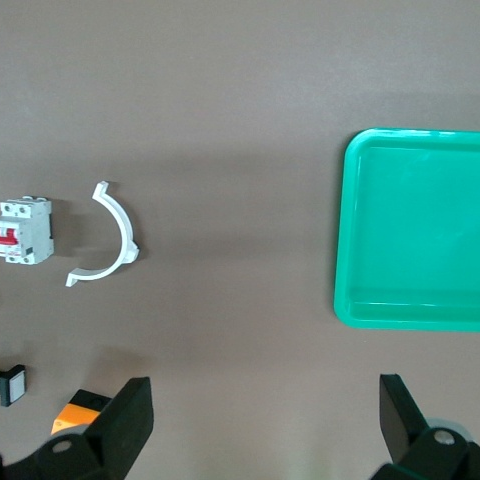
<question>The breaker seen at (19, 235) on the left side of the tool? (yes/no)</question>
<answer>Yes.</answer>
<question>Estimate the sideways and vertical offset of the green tray seen at (470, 229) from the gripper's line of sight.</question>
<answer>I'd say 254mm to the right and 35mm up.</answer>
<question>Along the gripper's axis, how far is the green tray seen at (470, 229) ahead of the jaws?</question>
<answer>It's 356mm.</answer>
